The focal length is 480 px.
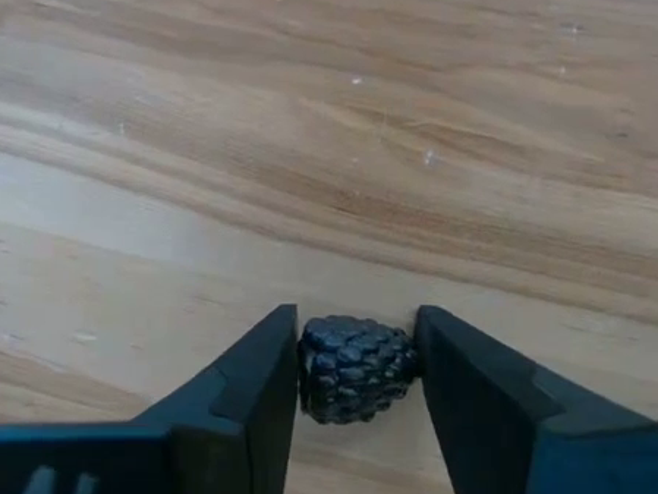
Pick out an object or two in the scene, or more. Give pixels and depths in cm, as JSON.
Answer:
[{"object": "dark bumpy berry", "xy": [353, 371], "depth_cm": 9.7}]

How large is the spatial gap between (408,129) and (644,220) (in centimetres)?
5.4

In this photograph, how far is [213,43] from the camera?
10.3 cm

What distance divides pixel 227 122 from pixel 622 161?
0.085m

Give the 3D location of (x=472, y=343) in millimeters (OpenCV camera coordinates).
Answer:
(25, 17, 84)

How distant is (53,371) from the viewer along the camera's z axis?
0.412ft

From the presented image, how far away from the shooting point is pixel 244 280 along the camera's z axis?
0.374 feet

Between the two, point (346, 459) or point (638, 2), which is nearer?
point (638, 2)

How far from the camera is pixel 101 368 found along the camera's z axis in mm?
124

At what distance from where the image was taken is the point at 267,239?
11.1 centimetres

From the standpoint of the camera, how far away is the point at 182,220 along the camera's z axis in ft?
0.366

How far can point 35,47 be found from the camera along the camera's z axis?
107 millimetres

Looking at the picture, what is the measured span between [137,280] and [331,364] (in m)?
0.054

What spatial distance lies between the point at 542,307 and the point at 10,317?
0.133m

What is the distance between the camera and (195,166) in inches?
4.30

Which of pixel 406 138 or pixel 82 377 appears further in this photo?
pixel 82 377

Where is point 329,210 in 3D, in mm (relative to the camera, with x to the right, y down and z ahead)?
(0, -8, 110)

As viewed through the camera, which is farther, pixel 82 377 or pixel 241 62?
pixel 82 377
